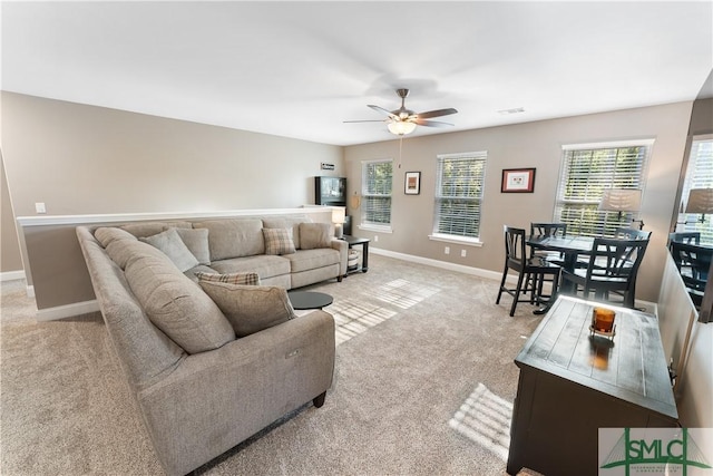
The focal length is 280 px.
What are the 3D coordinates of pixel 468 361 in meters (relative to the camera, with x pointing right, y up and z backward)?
(0.91, -1.00, -2.31)

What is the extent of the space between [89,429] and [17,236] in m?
4.03

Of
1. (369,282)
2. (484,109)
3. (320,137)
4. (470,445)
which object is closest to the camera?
(470,445)

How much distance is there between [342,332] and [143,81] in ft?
10.6

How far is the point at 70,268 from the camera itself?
2.94 m

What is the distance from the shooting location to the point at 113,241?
2.26 meters

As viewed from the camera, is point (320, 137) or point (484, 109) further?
point (320, 137)

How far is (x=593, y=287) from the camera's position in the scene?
2.73 m

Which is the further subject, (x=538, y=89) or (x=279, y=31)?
(x=538, y=89)

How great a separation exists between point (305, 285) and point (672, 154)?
457 cm

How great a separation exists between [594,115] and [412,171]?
8.93 ft

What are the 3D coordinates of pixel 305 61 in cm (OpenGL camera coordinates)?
(-42, 148, -239)

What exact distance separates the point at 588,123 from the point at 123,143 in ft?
20.4

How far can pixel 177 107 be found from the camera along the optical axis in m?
3.79

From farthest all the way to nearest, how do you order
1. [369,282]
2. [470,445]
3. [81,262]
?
[369,282]
[81,262]
[470,445]

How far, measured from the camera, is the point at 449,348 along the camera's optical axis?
2506 millimetres

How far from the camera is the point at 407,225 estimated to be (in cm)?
572

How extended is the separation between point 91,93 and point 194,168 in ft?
5.08

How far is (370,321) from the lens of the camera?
9.80 feet

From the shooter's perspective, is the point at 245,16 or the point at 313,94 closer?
the point at 245,16

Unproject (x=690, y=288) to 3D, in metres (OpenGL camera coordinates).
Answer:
(1.90, -0.29, -1.62)

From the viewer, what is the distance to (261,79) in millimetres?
2809

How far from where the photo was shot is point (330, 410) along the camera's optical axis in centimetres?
175
